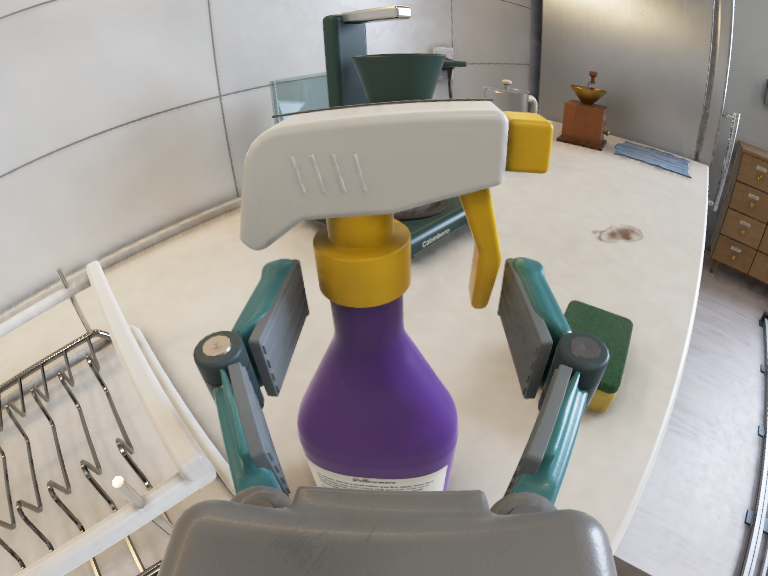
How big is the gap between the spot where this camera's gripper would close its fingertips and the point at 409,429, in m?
0.062

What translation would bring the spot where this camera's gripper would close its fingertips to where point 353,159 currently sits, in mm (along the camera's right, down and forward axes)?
(-15, -39, -32)

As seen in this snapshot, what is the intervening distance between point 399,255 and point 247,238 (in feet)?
0.162

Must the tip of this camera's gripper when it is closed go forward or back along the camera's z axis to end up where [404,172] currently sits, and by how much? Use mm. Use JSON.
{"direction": "back", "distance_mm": 30}

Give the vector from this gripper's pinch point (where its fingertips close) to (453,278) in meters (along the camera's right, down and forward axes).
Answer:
(0.070, -0.015, 0.295)

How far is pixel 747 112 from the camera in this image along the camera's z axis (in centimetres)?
161.6

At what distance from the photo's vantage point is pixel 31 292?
414 millimetres

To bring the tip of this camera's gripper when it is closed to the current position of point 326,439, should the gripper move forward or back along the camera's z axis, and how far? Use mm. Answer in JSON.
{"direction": "forward", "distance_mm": 32}

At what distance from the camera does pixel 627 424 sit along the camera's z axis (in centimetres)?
25.6

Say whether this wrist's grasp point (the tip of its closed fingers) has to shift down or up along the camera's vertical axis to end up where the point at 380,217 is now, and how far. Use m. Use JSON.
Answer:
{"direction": "up", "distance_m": 0.026}

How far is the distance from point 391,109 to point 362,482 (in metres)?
0.167

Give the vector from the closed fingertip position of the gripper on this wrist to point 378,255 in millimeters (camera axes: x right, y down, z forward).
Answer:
(-8, -14, -16)

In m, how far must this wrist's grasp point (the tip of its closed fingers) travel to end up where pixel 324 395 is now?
0.057

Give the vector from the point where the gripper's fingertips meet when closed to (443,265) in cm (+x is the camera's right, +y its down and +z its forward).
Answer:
(6.3, -3.0, 31.8)

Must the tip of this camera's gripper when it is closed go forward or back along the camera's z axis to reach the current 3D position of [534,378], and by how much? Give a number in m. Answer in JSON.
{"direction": "back", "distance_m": 0.030}

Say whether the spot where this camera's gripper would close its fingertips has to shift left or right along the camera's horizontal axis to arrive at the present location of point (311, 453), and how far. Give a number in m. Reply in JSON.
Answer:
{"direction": "left", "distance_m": 0.042}

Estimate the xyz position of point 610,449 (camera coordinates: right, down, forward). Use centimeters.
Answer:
(16.6, 11.8, 24.1)

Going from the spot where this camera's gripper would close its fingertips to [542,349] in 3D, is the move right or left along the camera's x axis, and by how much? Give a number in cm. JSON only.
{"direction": "right", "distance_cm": 3.6}

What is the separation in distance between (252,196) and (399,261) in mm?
50

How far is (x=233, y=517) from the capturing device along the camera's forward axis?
0.050 meters
